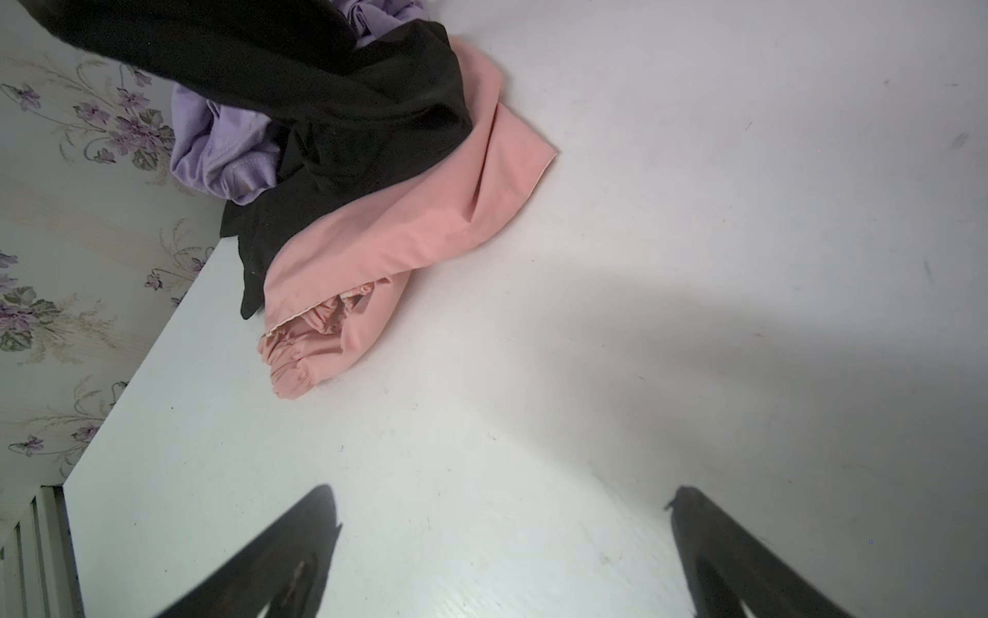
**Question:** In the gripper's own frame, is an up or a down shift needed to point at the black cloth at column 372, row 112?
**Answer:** Move the gripper up.

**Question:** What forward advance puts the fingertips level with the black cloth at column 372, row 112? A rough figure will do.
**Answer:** Roughly 8 inches.

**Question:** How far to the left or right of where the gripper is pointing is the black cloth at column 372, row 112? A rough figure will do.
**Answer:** Best guess: 3 inches to the left.

